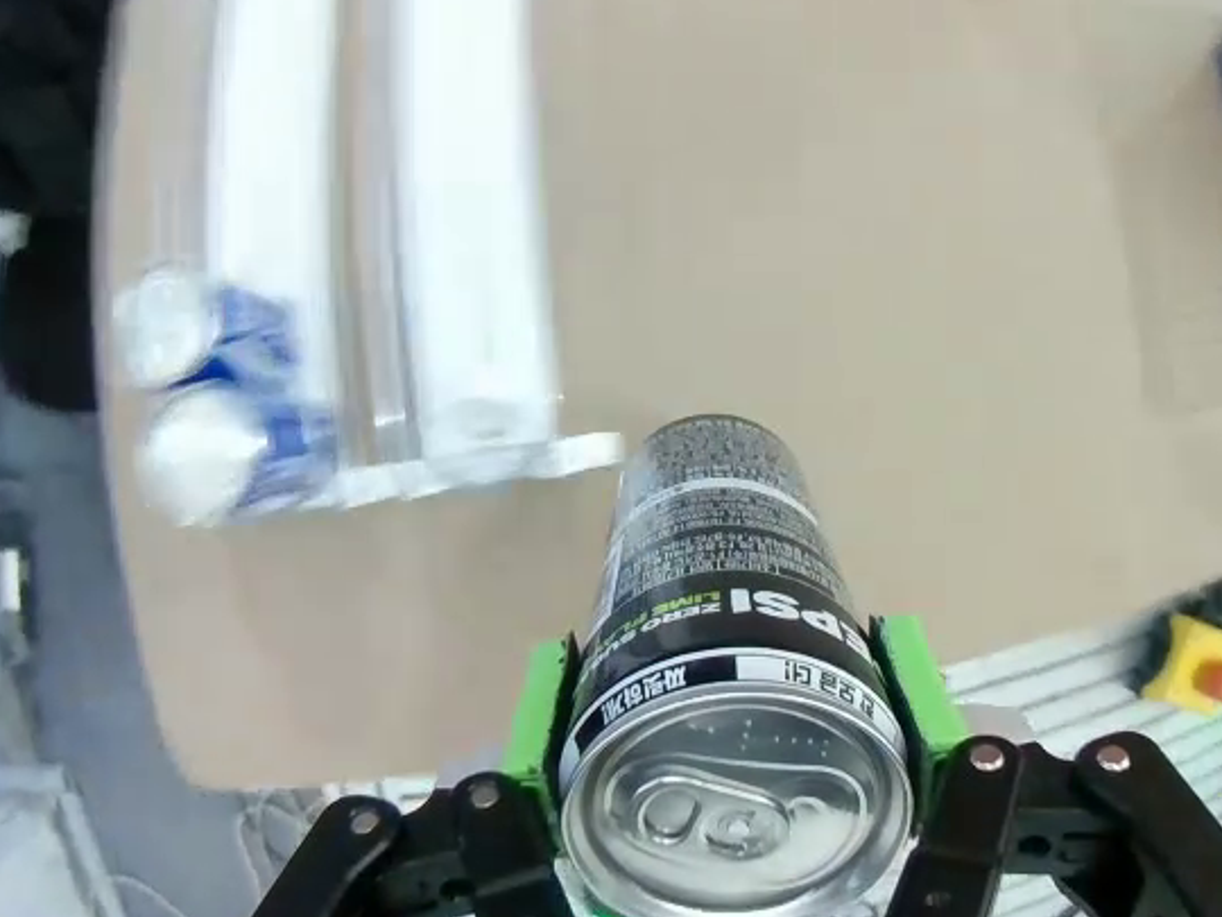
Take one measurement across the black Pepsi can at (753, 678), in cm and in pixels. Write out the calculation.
Real size ≈ 4.6 cm
Edge pixels: (578, 678), (883, 678)
Size in pixels = 883 - 578 = 305 px
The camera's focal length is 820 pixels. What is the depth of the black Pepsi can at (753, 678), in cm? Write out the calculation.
Depth = focal length × real size / size in pixels = 820 × 4.6 / 305 = 12.4 cm
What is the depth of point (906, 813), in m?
0.108
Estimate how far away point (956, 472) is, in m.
0.474
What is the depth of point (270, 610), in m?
0.404
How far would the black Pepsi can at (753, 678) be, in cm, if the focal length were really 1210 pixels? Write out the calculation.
Depth = focal length × real size / size in pixels = 1210 × 4.6 / 305 = 18.2 cm
